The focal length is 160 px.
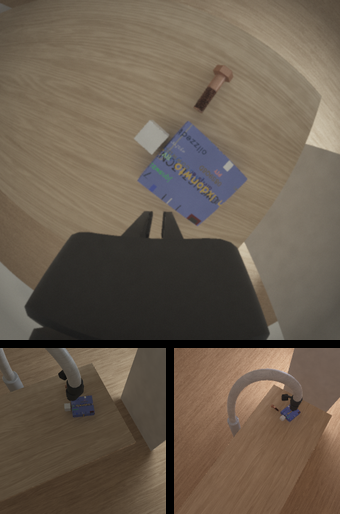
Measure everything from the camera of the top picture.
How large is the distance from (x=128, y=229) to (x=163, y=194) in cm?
14.0

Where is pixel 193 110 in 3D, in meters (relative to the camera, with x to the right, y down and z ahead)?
(0.033, -0.086, 0.215)

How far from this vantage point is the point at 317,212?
37.2 cm

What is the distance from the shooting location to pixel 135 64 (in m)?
0.196

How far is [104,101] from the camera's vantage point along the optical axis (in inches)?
8.43

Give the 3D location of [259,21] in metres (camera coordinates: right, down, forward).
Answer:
(0.608, -1.000, 0.607)

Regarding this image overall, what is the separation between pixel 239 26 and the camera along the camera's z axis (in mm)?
643

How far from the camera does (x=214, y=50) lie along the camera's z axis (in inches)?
7.23

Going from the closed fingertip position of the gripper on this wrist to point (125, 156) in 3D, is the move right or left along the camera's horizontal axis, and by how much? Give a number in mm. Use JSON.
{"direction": "left", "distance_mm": 61}

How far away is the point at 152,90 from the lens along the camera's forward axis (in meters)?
0.208

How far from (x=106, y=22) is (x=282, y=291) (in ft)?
2.816

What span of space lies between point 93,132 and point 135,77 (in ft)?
0.358

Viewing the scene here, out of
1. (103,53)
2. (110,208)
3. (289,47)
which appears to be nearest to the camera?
(103,53)

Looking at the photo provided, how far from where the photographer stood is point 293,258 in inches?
15.01

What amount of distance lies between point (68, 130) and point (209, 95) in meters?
0.231

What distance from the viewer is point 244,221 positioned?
27.0 cm

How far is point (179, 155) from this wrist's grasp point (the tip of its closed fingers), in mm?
104

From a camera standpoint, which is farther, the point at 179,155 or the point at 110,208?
the point at 110,208

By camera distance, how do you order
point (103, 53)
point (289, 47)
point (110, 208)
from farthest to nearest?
point (289, 47) > point (110, 208) > point (103, 53)

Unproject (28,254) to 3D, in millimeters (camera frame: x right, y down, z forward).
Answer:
(-2077, 1249, 1430)

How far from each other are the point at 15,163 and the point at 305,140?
626 millimetres

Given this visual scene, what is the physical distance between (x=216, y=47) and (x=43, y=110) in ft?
1.039

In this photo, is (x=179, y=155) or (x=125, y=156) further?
(x=125, y=156)

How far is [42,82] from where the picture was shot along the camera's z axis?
0.199m

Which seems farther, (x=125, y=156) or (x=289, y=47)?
(x=289, y=47)

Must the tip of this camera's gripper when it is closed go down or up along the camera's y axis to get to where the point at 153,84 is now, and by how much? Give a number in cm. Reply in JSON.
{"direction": "up", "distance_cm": 15.6}

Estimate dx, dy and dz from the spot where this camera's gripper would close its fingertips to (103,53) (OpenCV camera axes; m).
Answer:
(-0.097, -0.217, 0.072)
